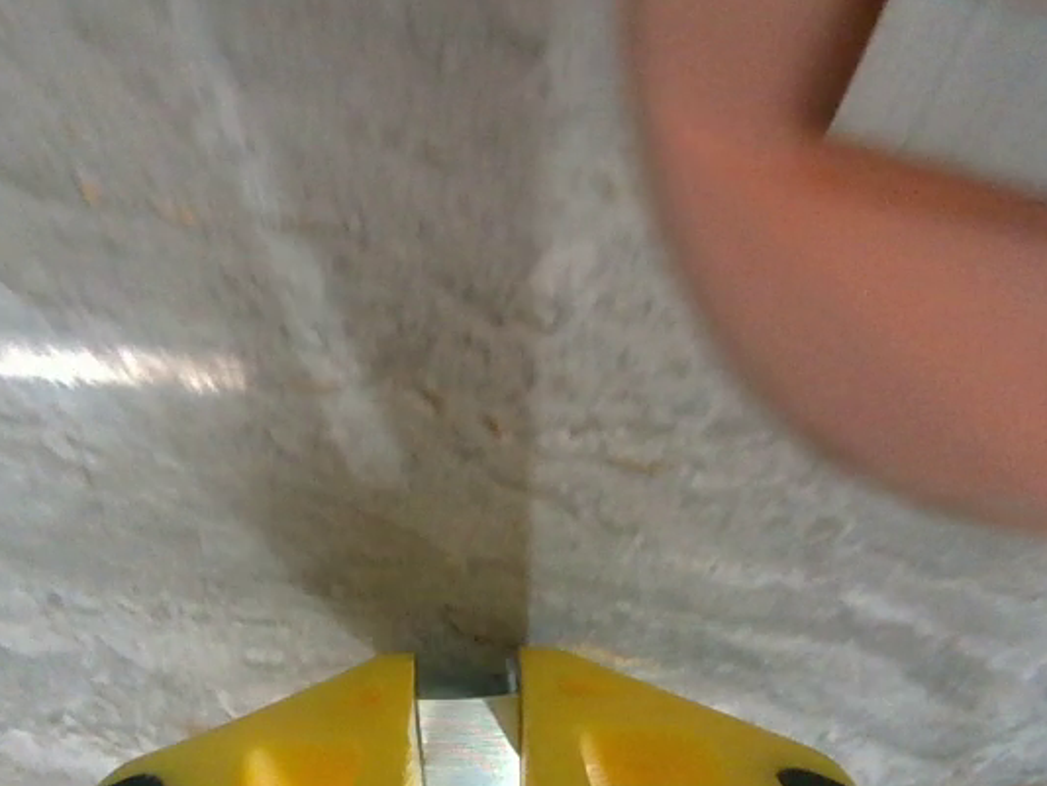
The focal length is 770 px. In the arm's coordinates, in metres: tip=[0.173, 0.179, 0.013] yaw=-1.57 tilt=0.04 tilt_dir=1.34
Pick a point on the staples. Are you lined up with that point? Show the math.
Staples: at (469, 757)
Going straight down, the gripper lands at: (470, 674)
Gap right in the picture ≈ 0.000 m
Gap up in the picture ≈ -0.013 m
Picture right, in the arm's axes = (cos(yaw), sin(yaw)) = (cos(-1.57), sin(-1.57)) = (0.001, -1.000)
Picture up, in the arm's axes = (-sin(yaw), cos(yaw)) = (1.000, 0.001)
Move = gap right × picture right + gap up × picture up = 0.000 × (0.001, -1.000) + (-0.013) × (1.000, 0.001) = (-0.013, 0.000) m
Goal = tip + move = (0.173, 0.179) + (-0.013, 0.000) = (0.160, 0.179) m
Distance to move = √((-0.013)² + 0.000²) = 0.013 m
Lined up (within 0.02 m)? 0.013 < 0.02, so yes
